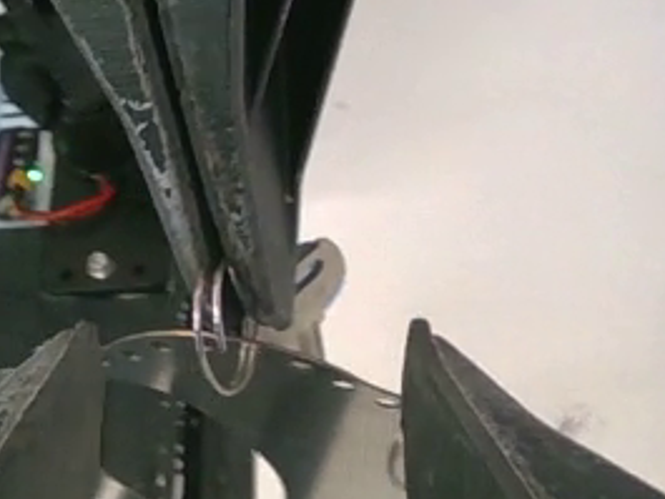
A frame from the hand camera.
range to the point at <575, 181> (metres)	0.60
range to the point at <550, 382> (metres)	0.54
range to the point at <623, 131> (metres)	0.61
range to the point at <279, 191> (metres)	0.19
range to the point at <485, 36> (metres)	0.65
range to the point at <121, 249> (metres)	0.58
